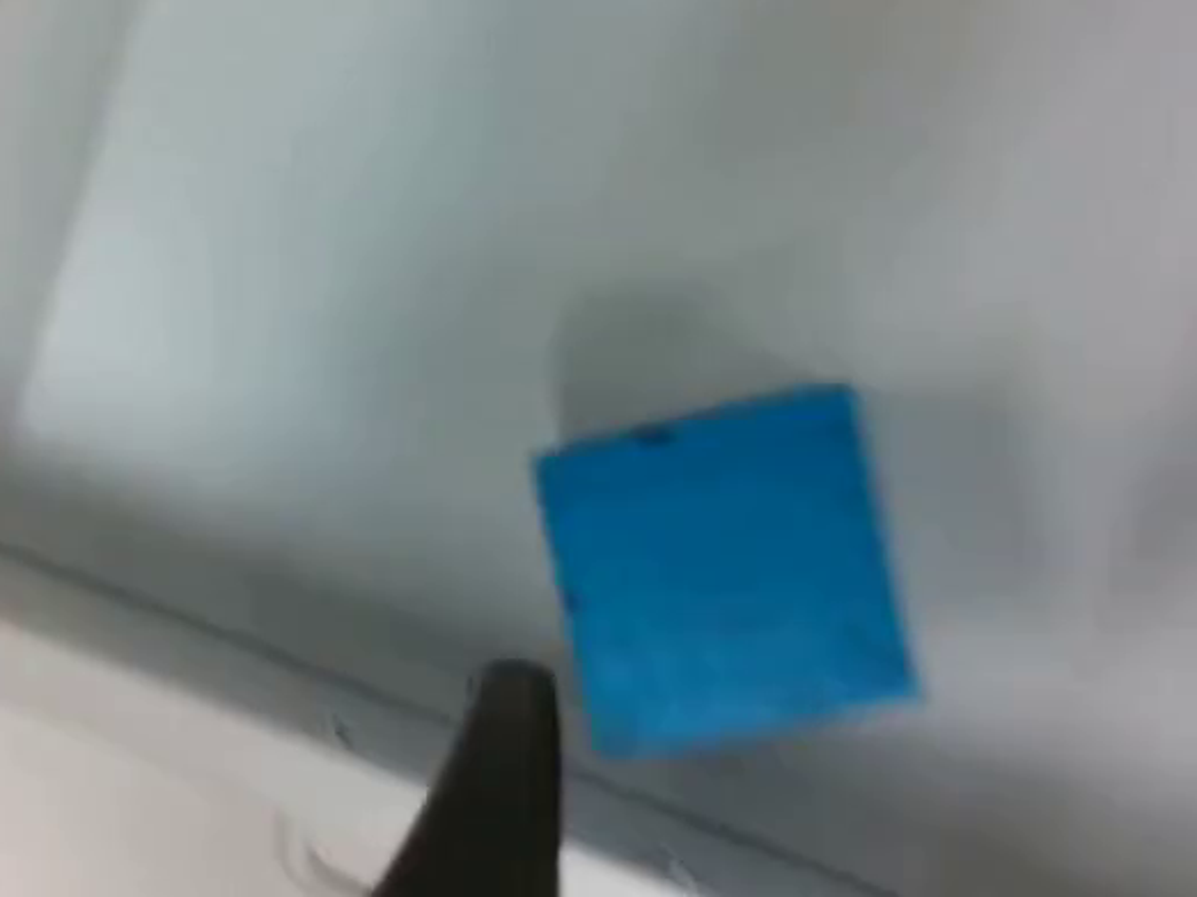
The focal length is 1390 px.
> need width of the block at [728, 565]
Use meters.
0.050 m
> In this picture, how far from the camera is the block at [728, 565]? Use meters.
0.212 m
